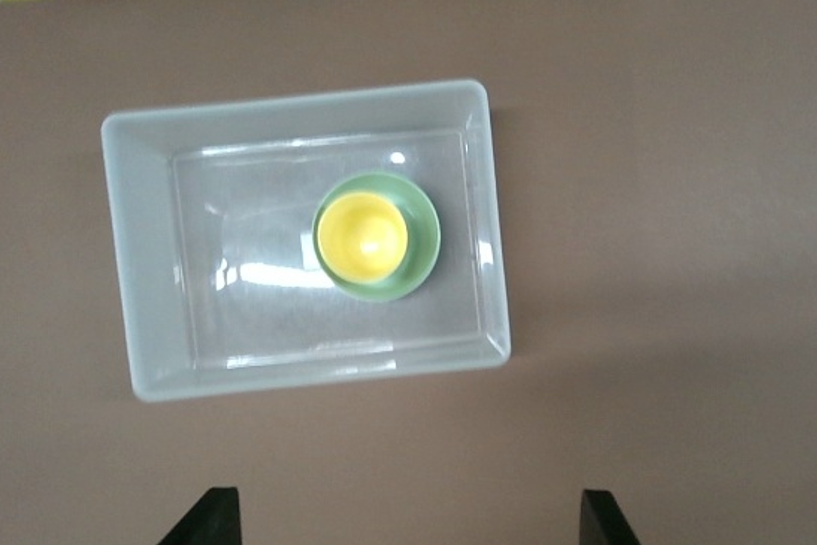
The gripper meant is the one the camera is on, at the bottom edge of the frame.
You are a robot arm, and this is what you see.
Prompt: The gripper must shift which way to line up with the box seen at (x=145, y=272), left or right?
Response: left

Prompt: Quick sanity check: is the cup closer than 19 centimetres to the end effector tips?
Response: no

Prompt: Is the bowl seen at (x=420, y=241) still farther away than 63 centimetres along the line the tool tip is pointing?
Response: no

Prompt: Work out whether, in its camera frame, the gripper shifts up or down to point straight at the bowl.
Response: up

Prompt: By how much should the gripper move forward to bring its tips level with the box?
Response: 35 centimetres

